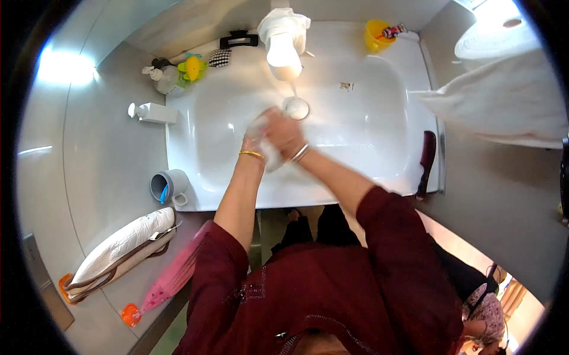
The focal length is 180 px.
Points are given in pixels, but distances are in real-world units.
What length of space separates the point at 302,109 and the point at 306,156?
251 mm

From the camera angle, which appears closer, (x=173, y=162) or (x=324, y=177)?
(x=324, y=177)

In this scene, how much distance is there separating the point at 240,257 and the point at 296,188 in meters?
0.209

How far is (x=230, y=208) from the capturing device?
0.333 metres

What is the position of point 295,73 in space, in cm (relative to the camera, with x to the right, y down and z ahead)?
(0.0, -15.6, 23.6)

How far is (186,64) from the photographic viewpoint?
1.205 ft

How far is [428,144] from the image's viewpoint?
40.2 centimetres

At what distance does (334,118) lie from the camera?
561 millimetres

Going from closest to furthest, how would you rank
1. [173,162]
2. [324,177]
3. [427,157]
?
[324,177] → [427,157] → [173,162]

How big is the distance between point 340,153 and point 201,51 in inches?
21.44

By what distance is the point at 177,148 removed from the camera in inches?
18.13

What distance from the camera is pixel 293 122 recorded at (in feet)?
1.159

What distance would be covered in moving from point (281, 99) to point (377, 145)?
1.095ft

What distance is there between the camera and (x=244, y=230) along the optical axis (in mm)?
332

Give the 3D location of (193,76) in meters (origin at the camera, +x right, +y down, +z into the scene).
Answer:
(-0.287, -0.290, 0.396)

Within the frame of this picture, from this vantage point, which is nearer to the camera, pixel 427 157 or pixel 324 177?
pixel 324 177

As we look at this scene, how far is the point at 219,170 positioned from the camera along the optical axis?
53.3 cm

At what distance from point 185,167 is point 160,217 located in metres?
0.182

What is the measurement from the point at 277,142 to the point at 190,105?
1.090ft

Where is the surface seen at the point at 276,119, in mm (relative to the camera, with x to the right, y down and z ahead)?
(-39, -120, 348)

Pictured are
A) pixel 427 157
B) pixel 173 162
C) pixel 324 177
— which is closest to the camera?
pixel 324 177

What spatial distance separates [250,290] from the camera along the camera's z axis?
0.215 m
